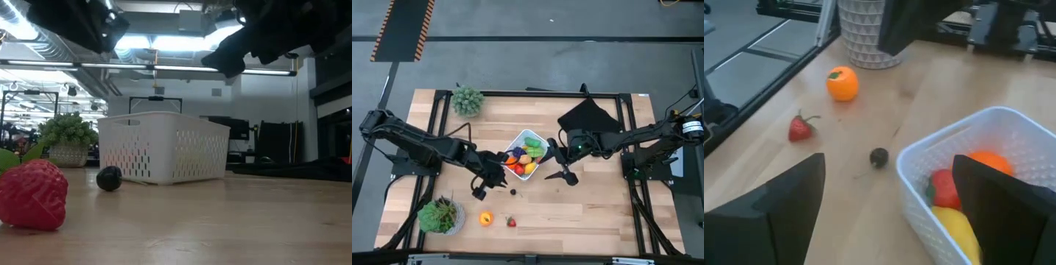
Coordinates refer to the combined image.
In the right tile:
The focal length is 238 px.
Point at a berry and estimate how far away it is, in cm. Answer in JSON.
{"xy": [880, 156], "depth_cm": 29.8}
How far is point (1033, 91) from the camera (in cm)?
40.1
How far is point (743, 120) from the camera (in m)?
0.387
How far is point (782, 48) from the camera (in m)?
2.452
